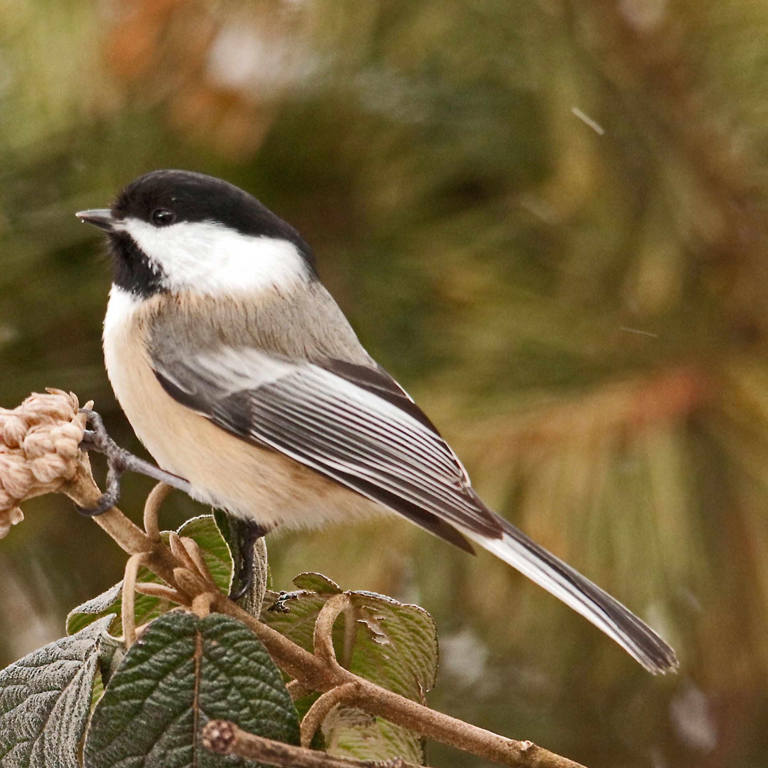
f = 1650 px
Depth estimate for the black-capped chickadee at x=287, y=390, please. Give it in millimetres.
About 321 mm.

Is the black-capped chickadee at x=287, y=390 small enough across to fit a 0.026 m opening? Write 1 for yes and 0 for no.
0

